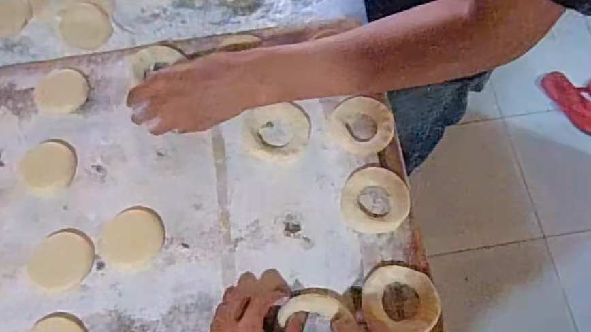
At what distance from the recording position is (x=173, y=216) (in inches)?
22.67

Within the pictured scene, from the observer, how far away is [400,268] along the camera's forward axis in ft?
1.766

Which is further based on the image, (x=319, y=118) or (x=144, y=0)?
(x=144, y=0)

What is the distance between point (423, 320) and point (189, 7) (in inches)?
20.38

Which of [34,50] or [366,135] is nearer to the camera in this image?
[366,135]

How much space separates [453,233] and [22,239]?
126.3 cm

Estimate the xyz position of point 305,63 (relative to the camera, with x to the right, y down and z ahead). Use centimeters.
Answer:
(1.0, -10.8, 54.0)

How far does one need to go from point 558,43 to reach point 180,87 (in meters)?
1.635

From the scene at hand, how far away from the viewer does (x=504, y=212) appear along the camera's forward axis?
1478 millimetres

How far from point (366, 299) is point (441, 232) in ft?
3.666

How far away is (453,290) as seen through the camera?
5.071 ft

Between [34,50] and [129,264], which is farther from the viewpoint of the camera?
[34,50]

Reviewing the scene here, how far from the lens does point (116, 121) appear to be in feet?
2.031

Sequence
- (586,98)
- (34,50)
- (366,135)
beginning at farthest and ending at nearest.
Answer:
(586,98) > (34,50) > (366,135)

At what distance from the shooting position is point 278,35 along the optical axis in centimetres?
67.0

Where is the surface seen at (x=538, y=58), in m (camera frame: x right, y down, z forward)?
(0.865, -0.382, 1.823)

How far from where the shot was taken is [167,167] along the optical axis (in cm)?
60.2

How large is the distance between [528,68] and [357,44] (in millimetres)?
1579

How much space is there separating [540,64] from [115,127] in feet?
5.426

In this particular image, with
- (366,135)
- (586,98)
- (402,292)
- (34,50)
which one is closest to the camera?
(402,292)

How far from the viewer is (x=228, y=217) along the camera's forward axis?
572mm

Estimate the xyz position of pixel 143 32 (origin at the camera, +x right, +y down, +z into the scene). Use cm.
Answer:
(-21.0, -18.5, 70.7)

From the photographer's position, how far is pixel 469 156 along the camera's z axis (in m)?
1.540
